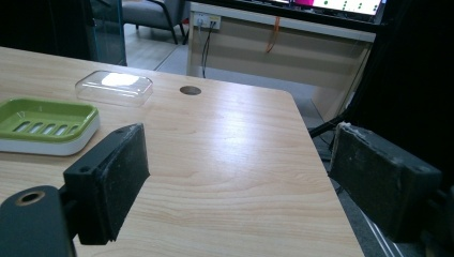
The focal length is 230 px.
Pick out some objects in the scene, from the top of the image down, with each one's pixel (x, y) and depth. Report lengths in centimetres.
1. white power outlet: [202, 19], 145.4 cm
2. clear plastic lid: [120, 89], 43.6 cm
3. green soap dish: [27, 125], 33.2 cm

